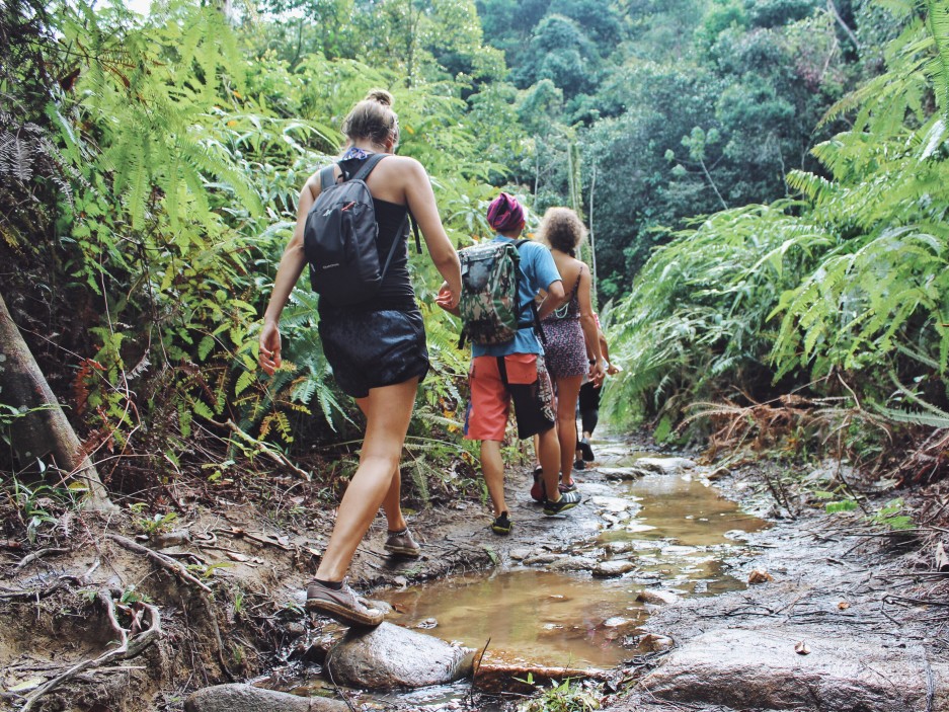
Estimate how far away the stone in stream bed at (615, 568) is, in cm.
339.5
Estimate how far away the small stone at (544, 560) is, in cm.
369.1
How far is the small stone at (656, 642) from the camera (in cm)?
243.8
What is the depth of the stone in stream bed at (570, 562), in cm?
358.0
